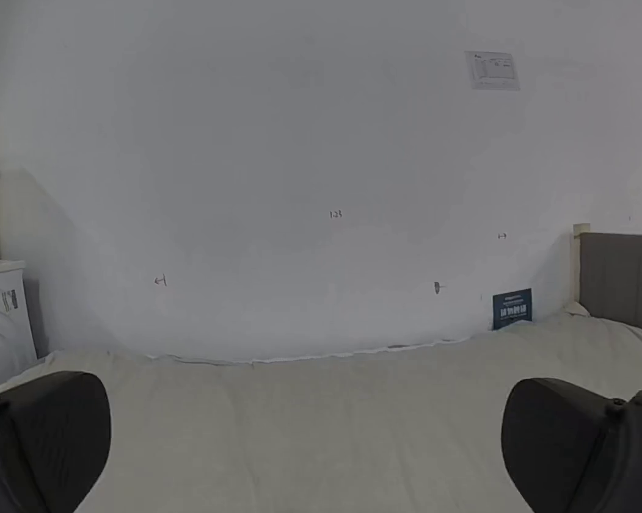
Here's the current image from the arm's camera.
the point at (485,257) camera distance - 1174 mm
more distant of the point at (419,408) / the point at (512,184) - The point at (512,184)
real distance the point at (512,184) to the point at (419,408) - 882 mm
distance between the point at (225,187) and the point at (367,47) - 712 mm
